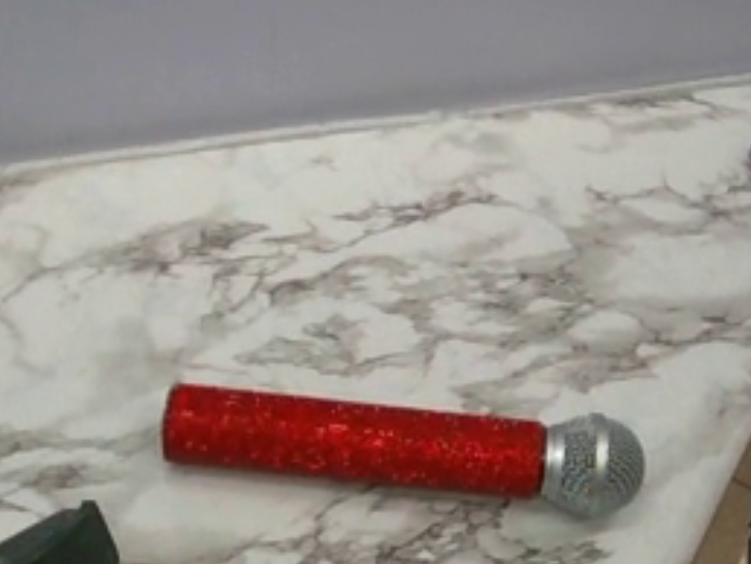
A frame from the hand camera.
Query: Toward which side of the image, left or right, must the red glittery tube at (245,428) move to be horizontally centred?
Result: right
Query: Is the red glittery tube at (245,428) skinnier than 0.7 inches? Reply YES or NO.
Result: NO
